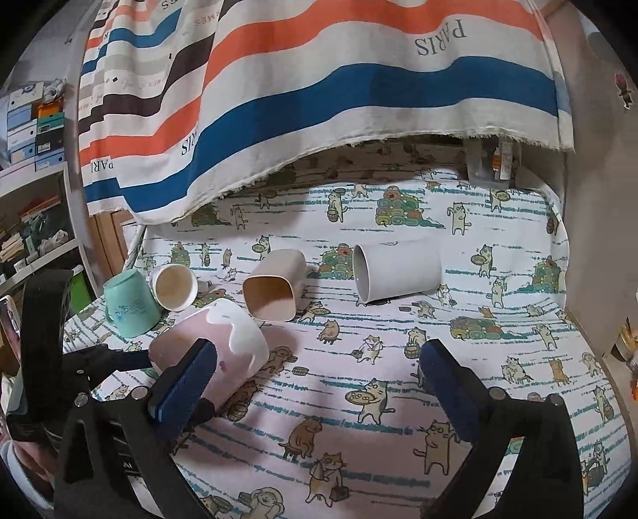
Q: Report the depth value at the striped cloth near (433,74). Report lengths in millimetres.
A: Roughly 257 mm from the viewpoint.
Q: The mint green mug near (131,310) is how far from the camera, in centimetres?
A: 28.5 cm or so.
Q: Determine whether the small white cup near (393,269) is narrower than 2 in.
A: No
